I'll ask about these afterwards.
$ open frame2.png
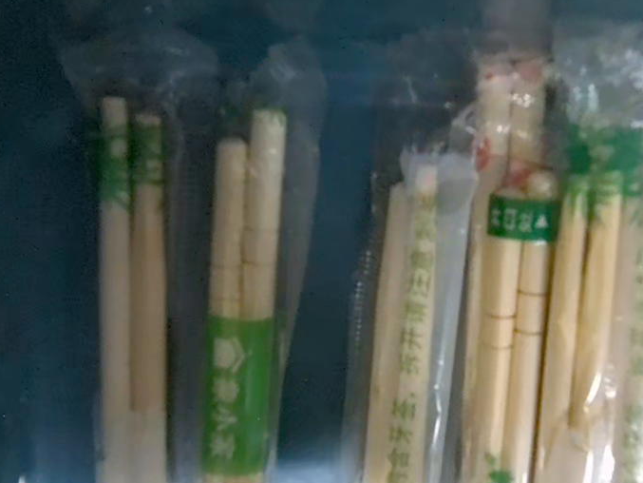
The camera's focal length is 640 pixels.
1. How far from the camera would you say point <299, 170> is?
108 millimetres from the camera.
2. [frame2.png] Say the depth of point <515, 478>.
101 millimetres.
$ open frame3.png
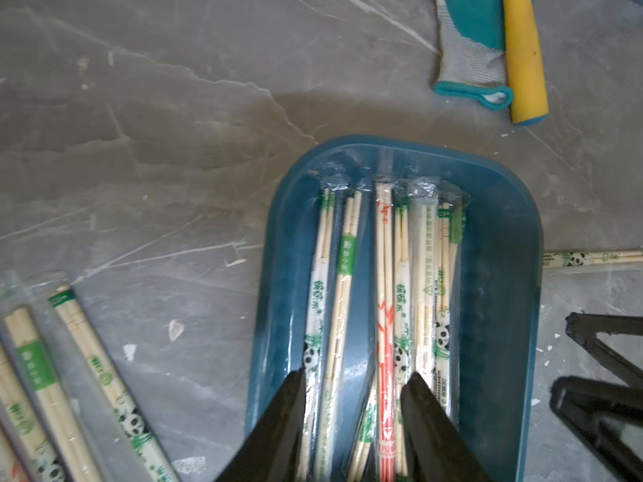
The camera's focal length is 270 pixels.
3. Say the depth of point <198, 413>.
That's 198 millimetres.
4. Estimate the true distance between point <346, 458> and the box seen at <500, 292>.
I'd say 165 millimetres.
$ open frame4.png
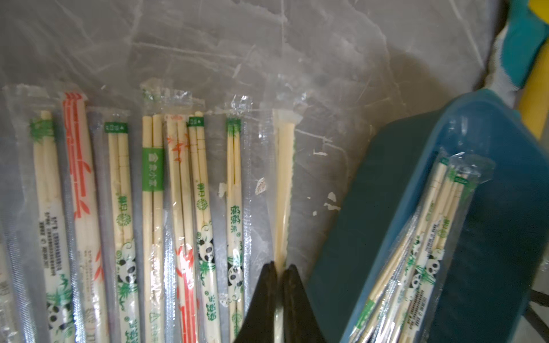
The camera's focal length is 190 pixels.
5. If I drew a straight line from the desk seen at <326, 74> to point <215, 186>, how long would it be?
Around 123 millimetres, point to point.
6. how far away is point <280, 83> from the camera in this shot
It's roughly 149 millimetres from the lens.
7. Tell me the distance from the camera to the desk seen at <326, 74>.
The desk seen at <326, 74> sits about 159 millimetres away.
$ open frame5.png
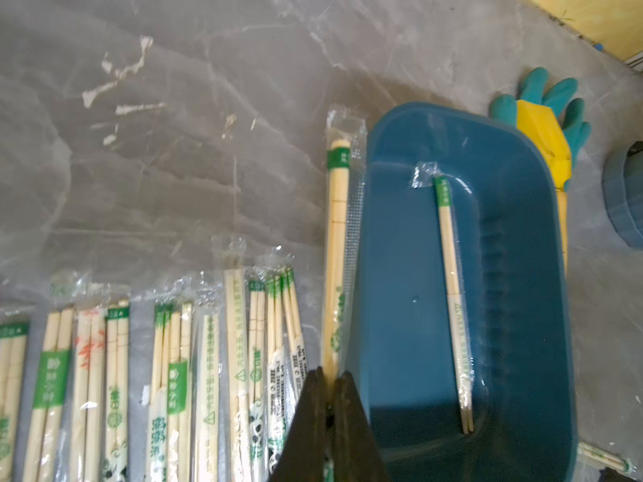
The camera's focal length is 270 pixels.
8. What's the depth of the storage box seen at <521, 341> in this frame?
I'd estimate 214 millimetres.
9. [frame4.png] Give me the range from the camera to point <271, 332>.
60 millimetres, roughly.
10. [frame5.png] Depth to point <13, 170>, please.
Looks like 151 millimetres.
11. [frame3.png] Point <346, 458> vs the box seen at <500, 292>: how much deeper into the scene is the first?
34 millimetres farther.
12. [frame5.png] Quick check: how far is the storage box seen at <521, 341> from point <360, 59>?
Around 257 millimetres, point to point.
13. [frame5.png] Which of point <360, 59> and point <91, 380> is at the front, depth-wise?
Going with point <91, 380>.
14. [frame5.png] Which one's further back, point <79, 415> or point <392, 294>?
My answer is point <392, 294>.
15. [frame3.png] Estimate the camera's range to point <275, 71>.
The camera is 195 millimetres from point <275, 71>.
